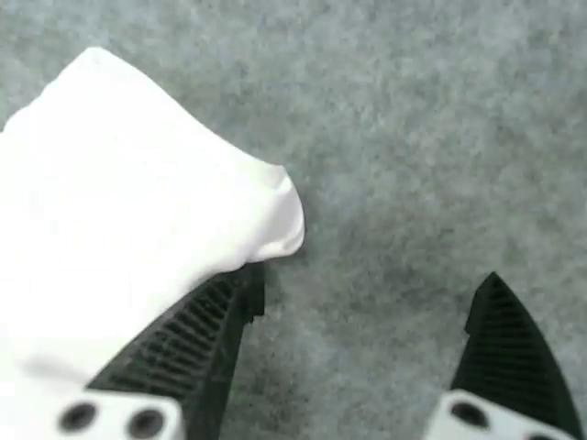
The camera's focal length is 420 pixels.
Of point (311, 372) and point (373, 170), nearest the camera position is point (373, 170).
